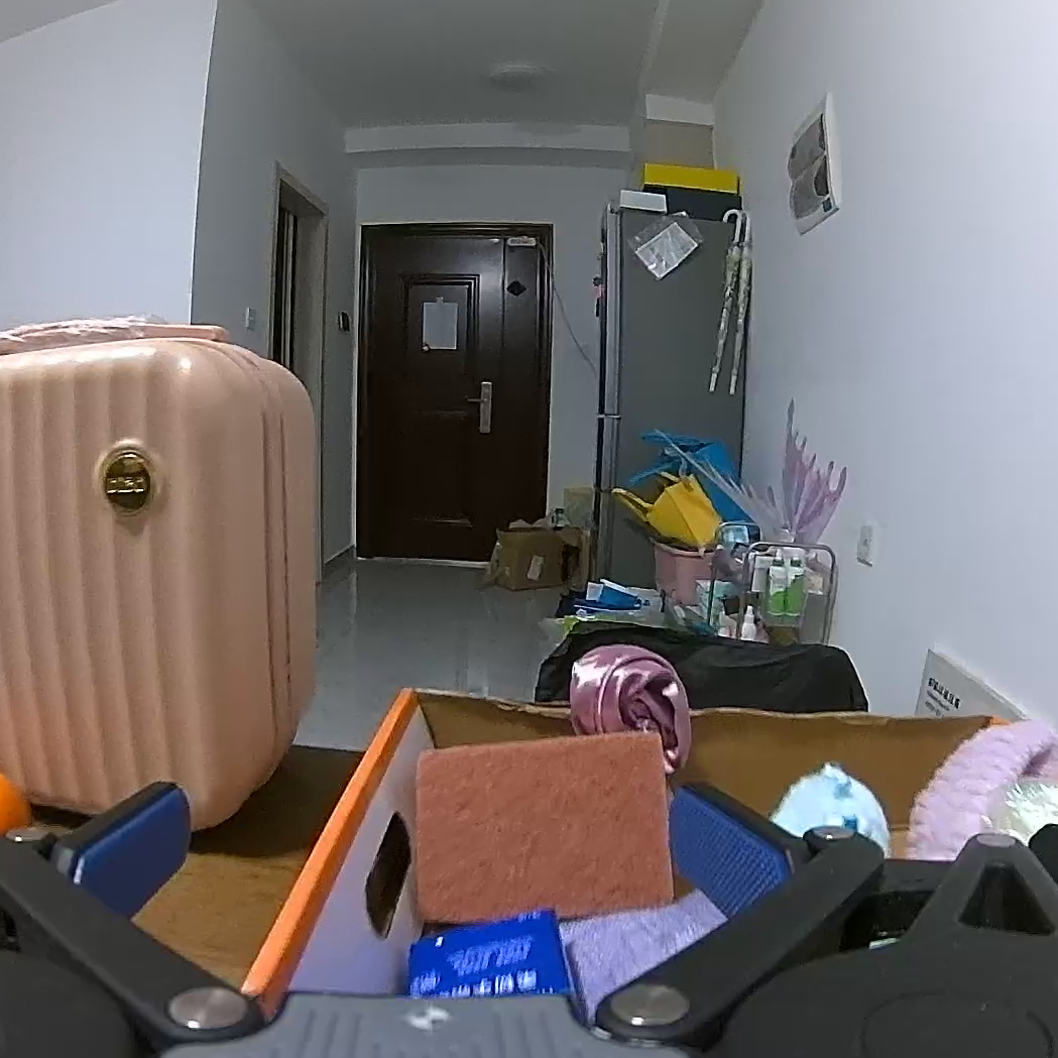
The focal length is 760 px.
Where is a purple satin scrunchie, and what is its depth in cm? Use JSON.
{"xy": [628, 701], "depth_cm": 31.2}
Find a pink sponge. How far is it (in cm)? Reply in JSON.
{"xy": [543, 827], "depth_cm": 28.0}
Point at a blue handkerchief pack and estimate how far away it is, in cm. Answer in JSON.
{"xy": [487, 953], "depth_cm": 23.3}
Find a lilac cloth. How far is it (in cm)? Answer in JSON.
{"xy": [638, 938], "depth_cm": 23.5}
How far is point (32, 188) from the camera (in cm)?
231.8
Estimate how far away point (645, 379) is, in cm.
270.0
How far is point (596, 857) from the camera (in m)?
0.273
